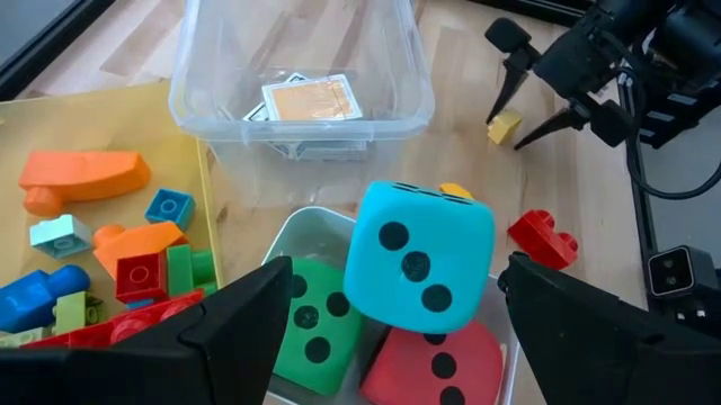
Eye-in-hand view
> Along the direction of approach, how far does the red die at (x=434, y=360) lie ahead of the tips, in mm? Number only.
102
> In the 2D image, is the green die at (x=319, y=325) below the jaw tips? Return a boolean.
true
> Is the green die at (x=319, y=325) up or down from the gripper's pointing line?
down
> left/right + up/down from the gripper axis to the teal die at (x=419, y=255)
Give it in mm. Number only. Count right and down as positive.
[22, 43]
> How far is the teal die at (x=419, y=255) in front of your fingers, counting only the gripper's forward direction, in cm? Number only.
9
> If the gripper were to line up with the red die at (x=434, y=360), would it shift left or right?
right
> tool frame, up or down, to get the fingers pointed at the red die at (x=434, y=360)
down
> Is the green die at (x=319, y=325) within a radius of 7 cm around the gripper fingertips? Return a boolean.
false
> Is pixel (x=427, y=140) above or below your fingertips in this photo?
above
